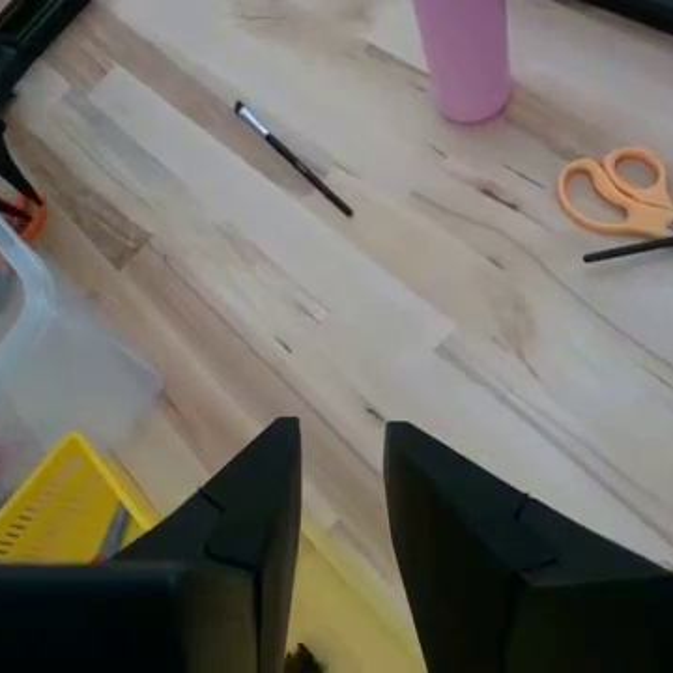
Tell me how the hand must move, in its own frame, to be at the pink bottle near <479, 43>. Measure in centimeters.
10.1 to the right, 9.3 up, 29.2 forward
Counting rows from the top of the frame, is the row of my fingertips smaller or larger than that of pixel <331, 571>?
smaller
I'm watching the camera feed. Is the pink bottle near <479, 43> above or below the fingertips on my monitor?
above
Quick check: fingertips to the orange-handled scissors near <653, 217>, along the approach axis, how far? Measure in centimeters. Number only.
24.9
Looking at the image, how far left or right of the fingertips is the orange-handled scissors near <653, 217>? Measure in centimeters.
19.7 to the right
